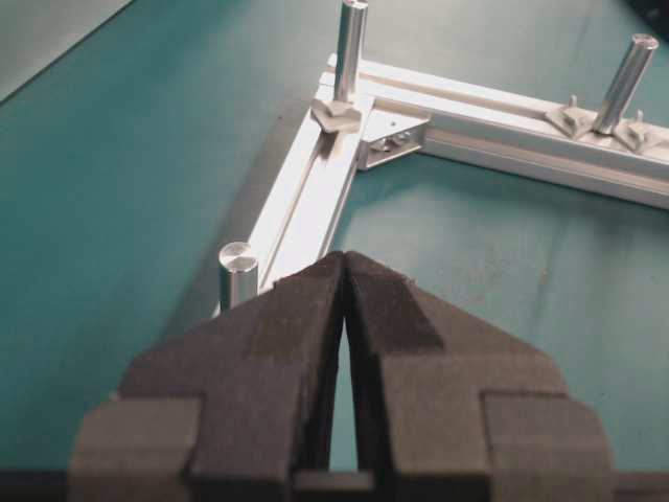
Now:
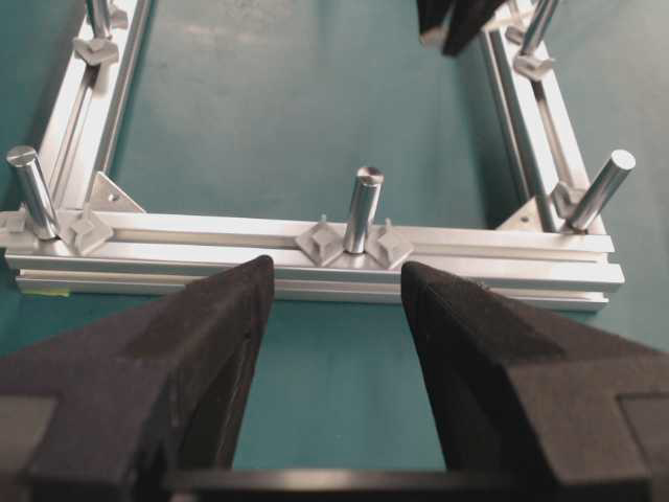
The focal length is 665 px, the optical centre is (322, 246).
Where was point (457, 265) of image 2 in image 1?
out of view
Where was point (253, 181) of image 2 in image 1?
out of view
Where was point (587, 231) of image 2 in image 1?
out of view
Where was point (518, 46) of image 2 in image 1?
out of view
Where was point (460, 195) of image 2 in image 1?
out of view
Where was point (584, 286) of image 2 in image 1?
out of view
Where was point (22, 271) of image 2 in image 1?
out of view
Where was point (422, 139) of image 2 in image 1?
out of view
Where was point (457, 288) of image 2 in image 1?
on the gripper
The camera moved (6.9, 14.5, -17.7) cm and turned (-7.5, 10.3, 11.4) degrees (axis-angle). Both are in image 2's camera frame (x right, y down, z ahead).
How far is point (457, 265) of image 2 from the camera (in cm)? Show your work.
Match in image 1: out of view, so can't triangulate
Estimated depth: about 34.5 cm
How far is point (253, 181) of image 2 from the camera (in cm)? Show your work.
Match in image 1: out of view, so can't triangulate
Estimated depth: about 39.4 cm
